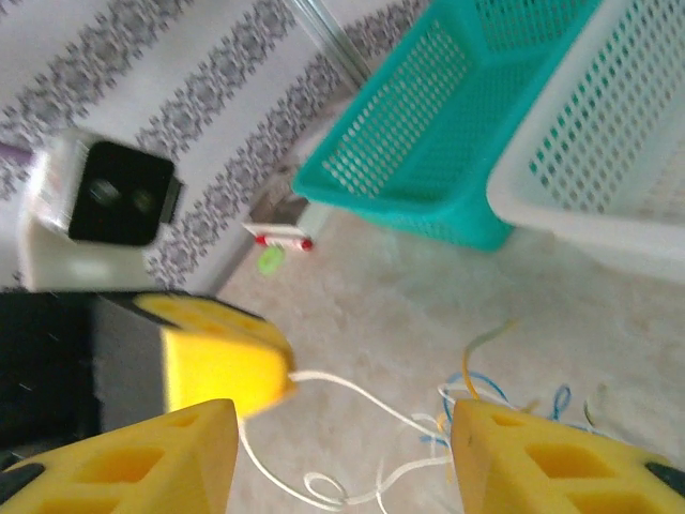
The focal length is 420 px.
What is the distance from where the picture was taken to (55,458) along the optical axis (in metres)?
0.065

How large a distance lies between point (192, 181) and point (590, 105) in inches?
23.12

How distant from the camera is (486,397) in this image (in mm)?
305

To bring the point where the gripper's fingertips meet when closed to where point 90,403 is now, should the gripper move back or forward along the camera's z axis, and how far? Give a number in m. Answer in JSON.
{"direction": "forward", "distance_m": 0.056}

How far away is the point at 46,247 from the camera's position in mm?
165

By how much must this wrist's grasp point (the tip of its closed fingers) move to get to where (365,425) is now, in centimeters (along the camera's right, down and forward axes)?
(1.9, 10.4, 26.4)

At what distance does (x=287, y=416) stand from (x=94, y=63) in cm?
55.7

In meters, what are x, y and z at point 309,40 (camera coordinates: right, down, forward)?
(-0.060, -0.406, 0.768)

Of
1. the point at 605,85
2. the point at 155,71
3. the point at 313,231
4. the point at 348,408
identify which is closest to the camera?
the point at 605,85

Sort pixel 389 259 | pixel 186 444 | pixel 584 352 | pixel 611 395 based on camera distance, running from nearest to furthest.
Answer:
pixel 186 444, pixel 611 395, pixel 584 352, pixel 389 259

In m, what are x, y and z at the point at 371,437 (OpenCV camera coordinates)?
(0.024, 0.145, 0.347)

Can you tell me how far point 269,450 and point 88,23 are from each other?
2.012 feet

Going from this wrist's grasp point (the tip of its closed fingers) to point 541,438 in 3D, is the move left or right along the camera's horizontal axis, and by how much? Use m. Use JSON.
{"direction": "right", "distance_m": 0.033}

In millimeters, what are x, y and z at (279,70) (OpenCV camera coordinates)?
(-112, -341, 748)

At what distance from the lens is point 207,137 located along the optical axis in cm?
70.1

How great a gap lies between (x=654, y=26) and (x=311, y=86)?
0.577 m

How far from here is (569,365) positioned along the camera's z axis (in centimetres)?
28.1

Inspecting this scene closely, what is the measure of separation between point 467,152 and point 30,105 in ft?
1.893

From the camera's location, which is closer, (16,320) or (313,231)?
(16,320)

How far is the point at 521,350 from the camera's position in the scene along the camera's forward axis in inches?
12.15

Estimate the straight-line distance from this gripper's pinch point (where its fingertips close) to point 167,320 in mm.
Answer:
73

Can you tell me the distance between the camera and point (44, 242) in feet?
0.539

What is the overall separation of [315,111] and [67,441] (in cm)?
74.2

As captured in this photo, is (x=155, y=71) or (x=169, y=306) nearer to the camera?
(x=169, y=306)

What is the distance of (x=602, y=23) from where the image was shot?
11.89 inches

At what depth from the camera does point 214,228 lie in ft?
2.420

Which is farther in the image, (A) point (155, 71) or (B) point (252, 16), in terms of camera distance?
(B) point (252, 16)
